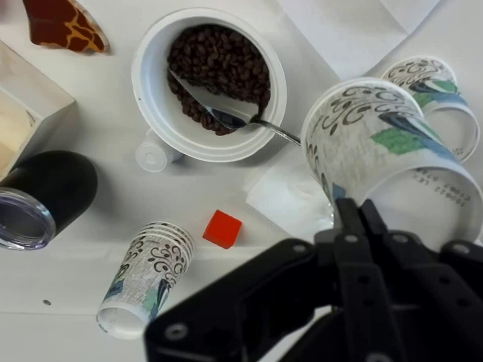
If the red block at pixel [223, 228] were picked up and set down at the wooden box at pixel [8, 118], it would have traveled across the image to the left.
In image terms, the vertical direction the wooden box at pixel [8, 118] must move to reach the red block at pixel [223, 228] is down.
